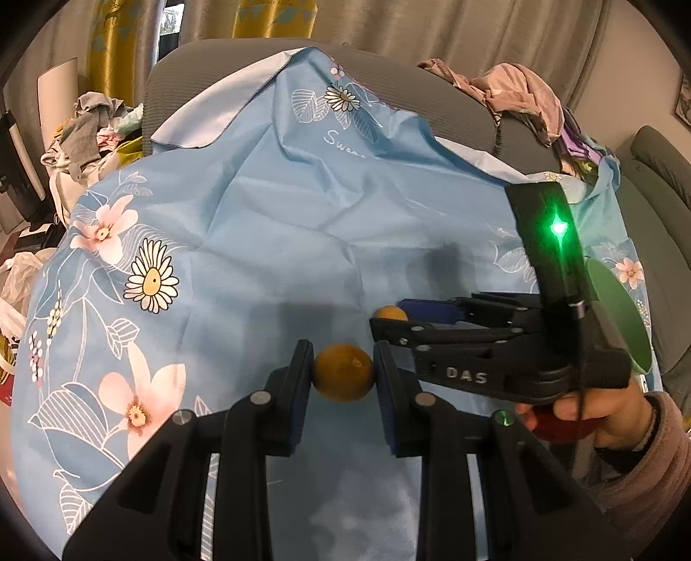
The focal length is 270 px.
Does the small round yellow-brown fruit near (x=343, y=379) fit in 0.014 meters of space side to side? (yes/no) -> No.
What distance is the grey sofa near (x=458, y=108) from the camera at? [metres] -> About 0.443 meters.
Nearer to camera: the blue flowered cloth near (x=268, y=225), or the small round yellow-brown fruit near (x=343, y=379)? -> The small round yellow-brown fruit.
